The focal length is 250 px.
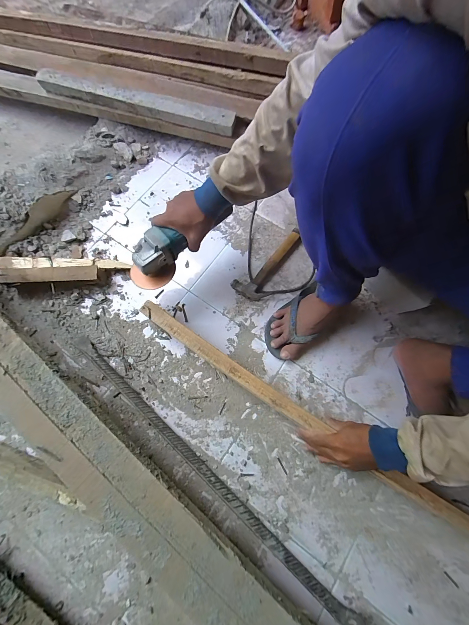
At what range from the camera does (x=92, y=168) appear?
2.405ft

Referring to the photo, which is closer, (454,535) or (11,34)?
(454,535)

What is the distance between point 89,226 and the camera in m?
0.707

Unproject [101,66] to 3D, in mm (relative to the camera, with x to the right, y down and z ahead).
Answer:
(-384, -715, 737)

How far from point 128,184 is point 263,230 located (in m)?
0.422

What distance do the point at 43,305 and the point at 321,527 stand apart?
0.802 meters

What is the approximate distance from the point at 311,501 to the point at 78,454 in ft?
1.486

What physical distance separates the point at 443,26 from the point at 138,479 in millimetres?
600

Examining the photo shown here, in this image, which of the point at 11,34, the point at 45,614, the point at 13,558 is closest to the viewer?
the point at 45,614

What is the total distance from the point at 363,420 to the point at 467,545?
0.930 feet

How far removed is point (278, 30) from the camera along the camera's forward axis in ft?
3.144

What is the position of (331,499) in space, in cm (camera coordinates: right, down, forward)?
(19.8, 38.1, 51.8)

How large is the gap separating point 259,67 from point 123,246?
1.975ft

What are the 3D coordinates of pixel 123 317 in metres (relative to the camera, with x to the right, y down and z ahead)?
(-0.278, 0.012, 0.637)

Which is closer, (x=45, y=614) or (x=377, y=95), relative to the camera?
(x=377, y=95)

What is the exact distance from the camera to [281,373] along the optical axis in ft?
1.949

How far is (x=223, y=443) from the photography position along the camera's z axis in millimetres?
551

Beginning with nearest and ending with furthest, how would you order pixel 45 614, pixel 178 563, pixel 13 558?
1. pixel 178 563
2. pixel 45 614
3. pixel 13 558

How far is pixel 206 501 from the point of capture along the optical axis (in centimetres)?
51.8

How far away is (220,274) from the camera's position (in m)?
0.672

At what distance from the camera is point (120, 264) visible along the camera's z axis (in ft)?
2.170

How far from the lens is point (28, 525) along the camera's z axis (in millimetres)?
507

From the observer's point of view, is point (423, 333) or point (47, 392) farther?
point (423, 333)
